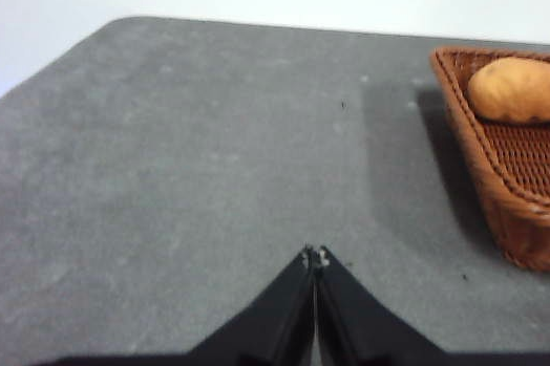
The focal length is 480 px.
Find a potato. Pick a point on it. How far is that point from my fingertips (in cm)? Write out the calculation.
Where the fingertips would meet: at (315, 262), depth ≈ 13.3 cm
Potato: at (513, 89), depth ≈ 42.8 cm
Forward = object depth - fingertip depth = 42.8 - 13.3 = 29.5 cm
Right of the fingertips ≈ 17.8 cm
Down from the fingertips ≈ -9.6 cm
Straight-line distance = √(forward² + right² + down²) = √(29.5² + 17.8² + (-9.6)²) = 35.8 cm
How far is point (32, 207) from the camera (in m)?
0.328
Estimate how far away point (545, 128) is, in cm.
45.6
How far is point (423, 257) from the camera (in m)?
0.313
